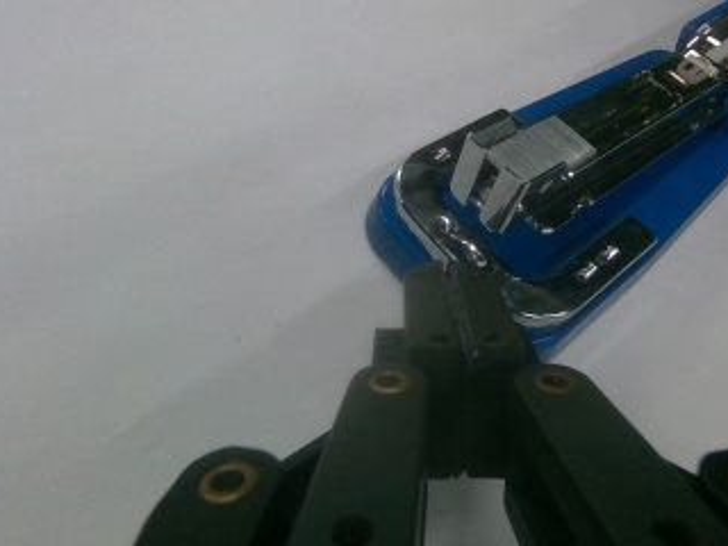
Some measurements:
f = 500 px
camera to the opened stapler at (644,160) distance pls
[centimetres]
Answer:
11.3cm
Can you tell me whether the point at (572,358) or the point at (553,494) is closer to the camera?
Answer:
the point at (553,494)
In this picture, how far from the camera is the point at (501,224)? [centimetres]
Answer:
9.3cm
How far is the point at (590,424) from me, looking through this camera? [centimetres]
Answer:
5.7cm
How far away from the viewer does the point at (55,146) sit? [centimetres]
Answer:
12.8cm
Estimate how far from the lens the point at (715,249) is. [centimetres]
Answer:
13.4cm
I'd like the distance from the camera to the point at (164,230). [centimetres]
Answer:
11.8cm
